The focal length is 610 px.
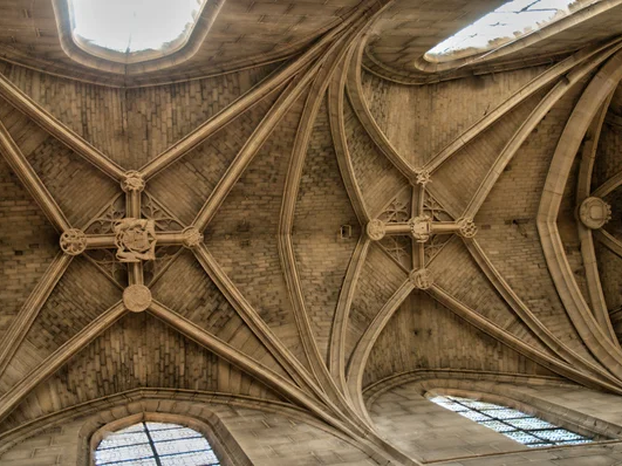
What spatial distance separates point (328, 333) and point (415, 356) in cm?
275

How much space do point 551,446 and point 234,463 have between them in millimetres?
5194

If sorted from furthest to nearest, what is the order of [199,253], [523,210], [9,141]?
[523,210]
[199,253]
[9,141]

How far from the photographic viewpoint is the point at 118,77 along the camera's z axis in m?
11.6

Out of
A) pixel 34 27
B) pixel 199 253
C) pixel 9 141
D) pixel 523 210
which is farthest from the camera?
pixel 523 210

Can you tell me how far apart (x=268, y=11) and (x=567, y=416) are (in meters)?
9.33

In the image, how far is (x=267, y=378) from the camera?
41.5 feet

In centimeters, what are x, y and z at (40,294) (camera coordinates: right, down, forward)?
(-546, 124, 1231)

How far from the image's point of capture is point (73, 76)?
37.1 feet

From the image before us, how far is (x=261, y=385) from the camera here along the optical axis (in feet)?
42.2

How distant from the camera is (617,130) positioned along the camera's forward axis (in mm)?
15680

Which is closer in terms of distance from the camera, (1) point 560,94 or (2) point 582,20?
(2) point 582,20

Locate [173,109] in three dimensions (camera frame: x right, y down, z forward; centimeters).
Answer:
(-275, -248, 1226)

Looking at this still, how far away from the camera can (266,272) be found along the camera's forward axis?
1399 cm

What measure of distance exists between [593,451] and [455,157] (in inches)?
286

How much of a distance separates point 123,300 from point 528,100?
10013 millimetres

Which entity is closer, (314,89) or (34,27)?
(34,27)

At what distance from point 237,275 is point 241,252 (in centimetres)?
55

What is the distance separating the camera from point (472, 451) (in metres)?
9.97

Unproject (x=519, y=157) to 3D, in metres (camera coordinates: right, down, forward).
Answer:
(5.14, -1.86, 15.03)

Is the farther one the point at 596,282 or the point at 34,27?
the point at 596,282

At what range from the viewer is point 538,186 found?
1562 cm

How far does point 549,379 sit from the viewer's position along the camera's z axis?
14.3 m
